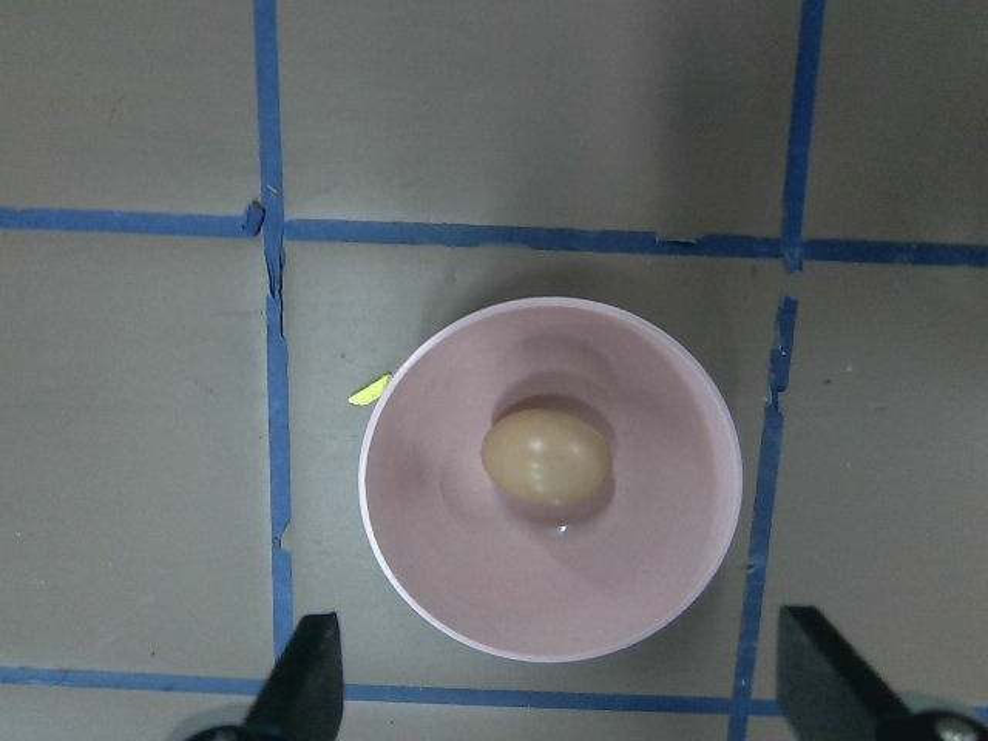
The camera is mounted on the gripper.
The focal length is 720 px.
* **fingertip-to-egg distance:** 14.8cm
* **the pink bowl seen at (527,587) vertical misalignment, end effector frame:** down by 5.7cm
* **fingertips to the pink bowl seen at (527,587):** 16.6cm
